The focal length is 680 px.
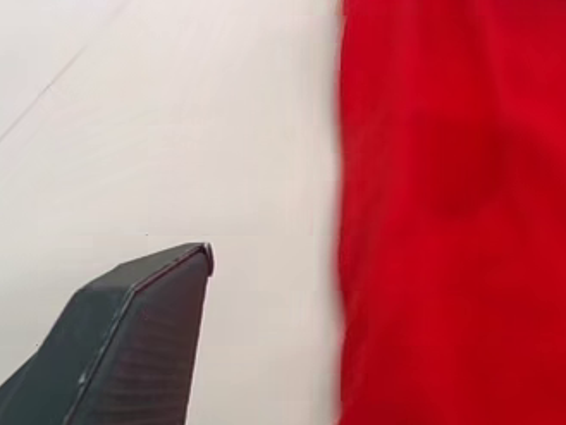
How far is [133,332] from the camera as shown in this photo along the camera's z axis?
0.242 ft

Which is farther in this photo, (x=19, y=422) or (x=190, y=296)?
(x=190, y=296)

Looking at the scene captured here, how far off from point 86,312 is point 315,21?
213 mm

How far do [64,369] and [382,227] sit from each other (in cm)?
13.3

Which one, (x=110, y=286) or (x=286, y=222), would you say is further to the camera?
(x=286, y=222)

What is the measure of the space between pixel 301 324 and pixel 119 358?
110 mm

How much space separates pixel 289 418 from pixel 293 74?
0.13 metres

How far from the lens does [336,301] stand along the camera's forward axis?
0.18m

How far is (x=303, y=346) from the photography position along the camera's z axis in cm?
17.1

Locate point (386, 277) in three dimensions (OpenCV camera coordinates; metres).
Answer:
(0.028, 0.017, 0.179)

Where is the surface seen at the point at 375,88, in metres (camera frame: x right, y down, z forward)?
(0.032, -0.043, 0.233)

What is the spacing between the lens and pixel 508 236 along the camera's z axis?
18.8 cm

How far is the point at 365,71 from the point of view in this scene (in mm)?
241

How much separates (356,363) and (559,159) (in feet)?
0.30

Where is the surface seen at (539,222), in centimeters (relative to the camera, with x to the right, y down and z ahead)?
(7.4, 0.3, 18.8)

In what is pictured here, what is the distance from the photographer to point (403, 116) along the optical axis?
0.22m

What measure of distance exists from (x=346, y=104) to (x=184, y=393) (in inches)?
6.28

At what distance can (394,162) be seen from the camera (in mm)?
206

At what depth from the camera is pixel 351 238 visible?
194mm

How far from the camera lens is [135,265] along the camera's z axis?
9.6cm

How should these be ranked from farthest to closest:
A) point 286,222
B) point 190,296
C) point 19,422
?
point 286,222 → point 190,296 → point 19,422

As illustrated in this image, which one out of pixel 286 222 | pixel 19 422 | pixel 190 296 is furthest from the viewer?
pixel 286 222
